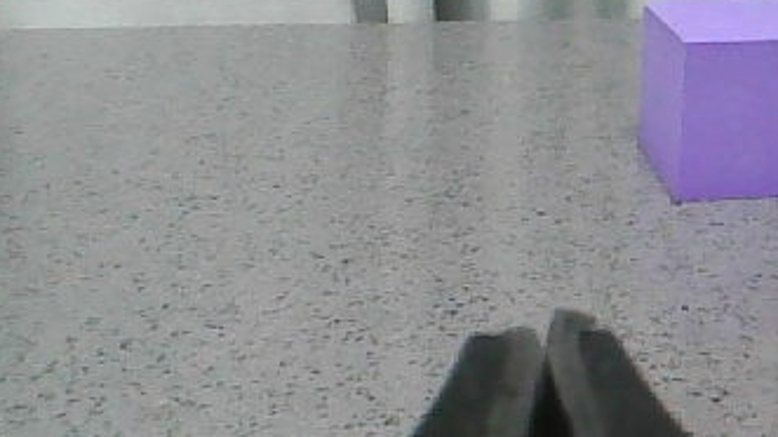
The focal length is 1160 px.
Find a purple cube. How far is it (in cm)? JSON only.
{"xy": [741, 76], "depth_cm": 40.3}
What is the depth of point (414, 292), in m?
0.353
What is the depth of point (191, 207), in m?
0.411
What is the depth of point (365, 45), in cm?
60.7
